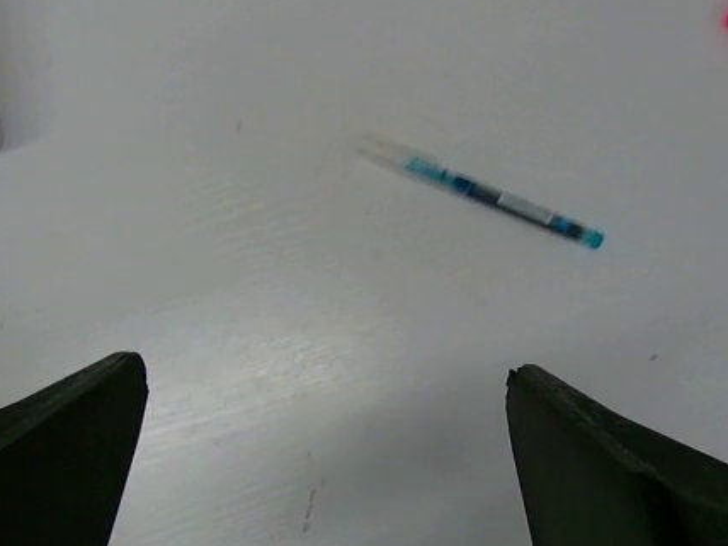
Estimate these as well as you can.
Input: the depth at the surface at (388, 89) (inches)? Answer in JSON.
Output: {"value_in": 14.9}
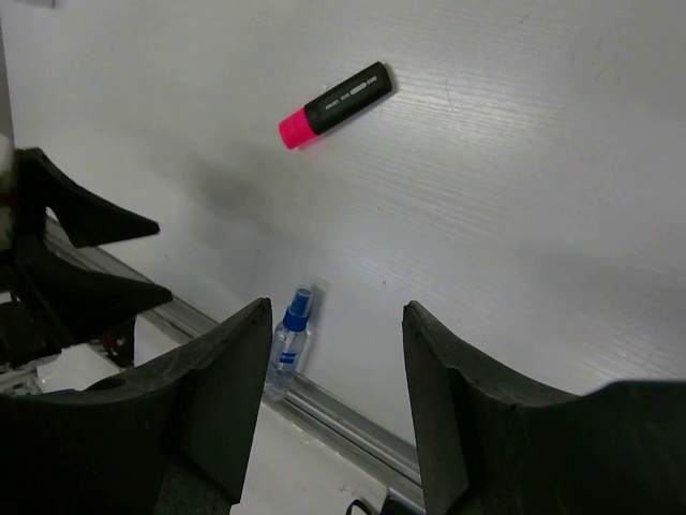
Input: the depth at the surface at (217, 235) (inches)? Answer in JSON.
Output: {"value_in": 18.0}
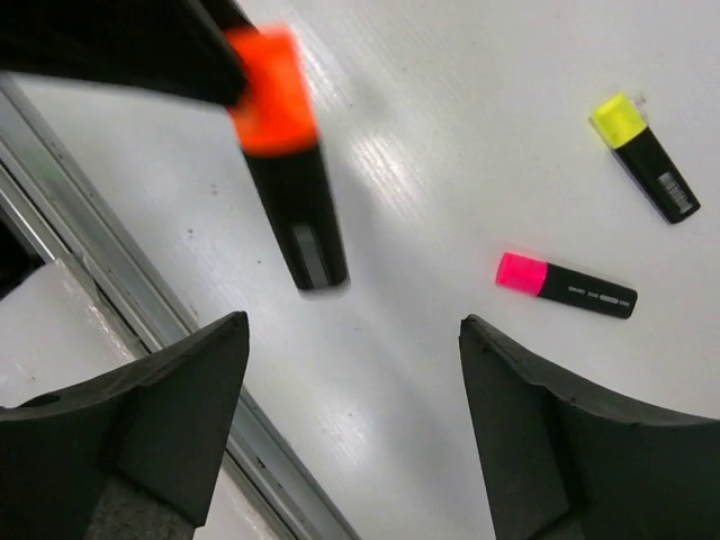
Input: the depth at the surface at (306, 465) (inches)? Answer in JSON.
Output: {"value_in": 14.9}
